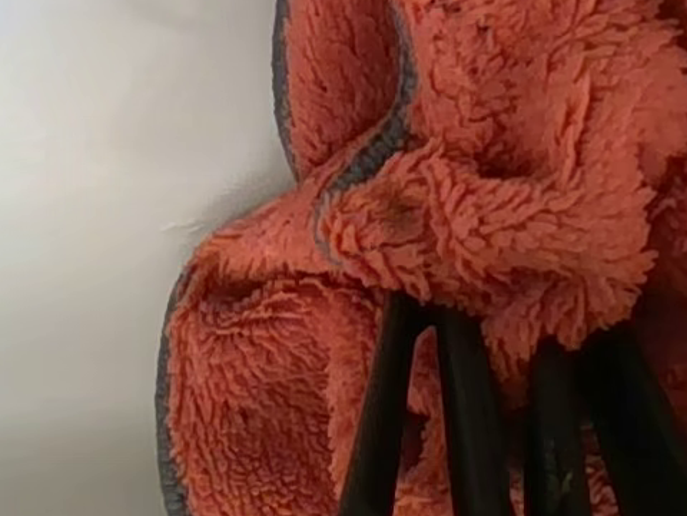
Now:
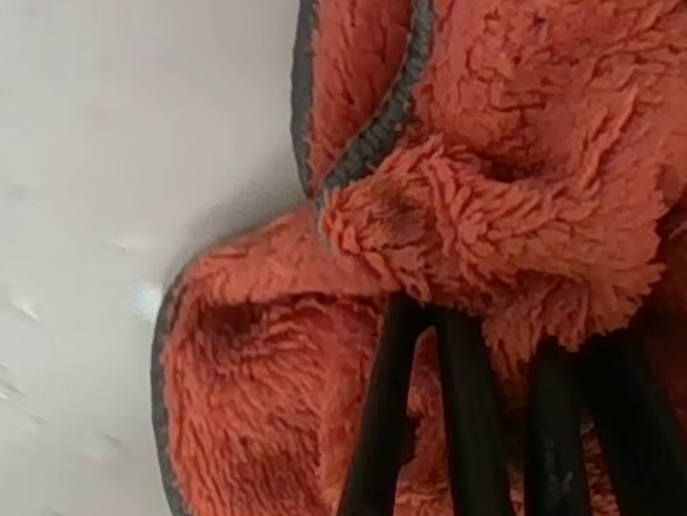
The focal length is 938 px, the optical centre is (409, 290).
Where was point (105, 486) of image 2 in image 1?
out of view
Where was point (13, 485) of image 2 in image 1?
out of view
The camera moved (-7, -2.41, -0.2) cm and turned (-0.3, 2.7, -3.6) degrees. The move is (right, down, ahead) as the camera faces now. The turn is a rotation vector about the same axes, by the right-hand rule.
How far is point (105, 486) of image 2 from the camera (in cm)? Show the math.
Match in image 1: out of view, so can't triangulate
Estimated depth ≈ 16.0 cm
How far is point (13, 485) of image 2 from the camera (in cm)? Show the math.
Match in image 1: out of view, so can't triangulate
Estimated depth ≈ 15.7 cm
